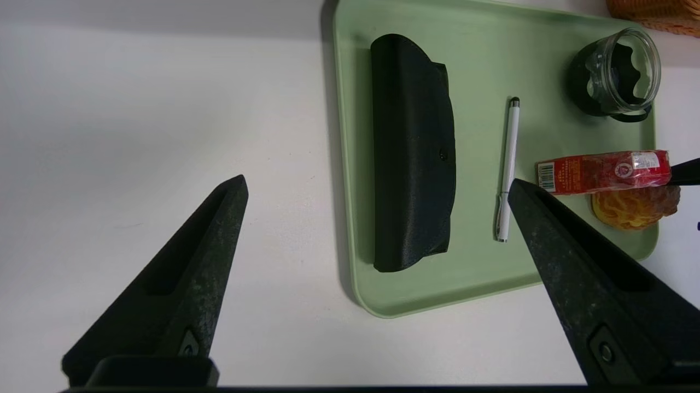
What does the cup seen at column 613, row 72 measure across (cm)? 8.7 cm
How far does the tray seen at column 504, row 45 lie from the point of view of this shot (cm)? 33.6 cm
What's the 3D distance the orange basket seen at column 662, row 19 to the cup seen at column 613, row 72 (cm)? 9.2 cm
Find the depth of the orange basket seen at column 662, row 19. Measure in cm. 36.4 cm
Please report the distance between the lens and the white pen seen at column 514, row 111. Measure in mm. 333 mm
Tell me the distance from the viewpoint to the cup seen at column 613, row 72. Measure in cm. 34.4 cm
